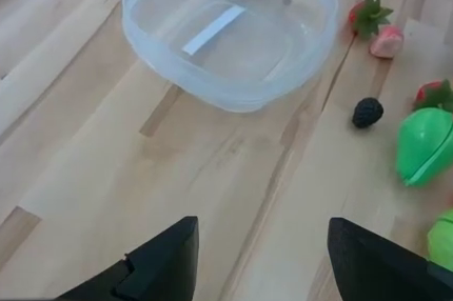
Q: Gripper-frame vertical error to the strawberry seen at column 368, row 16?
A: up by 8.6 centimeters
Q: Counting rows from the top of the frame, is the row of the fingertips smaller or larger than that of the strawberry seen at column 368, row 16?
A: larger
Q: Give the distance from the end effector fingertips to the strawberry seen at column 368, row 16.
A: 31.2 centimeters
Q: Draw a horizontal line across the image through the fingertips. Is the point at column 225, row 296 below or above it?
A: below
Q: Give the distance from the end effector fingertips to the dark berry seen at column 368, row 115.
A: 21.9 centimeters
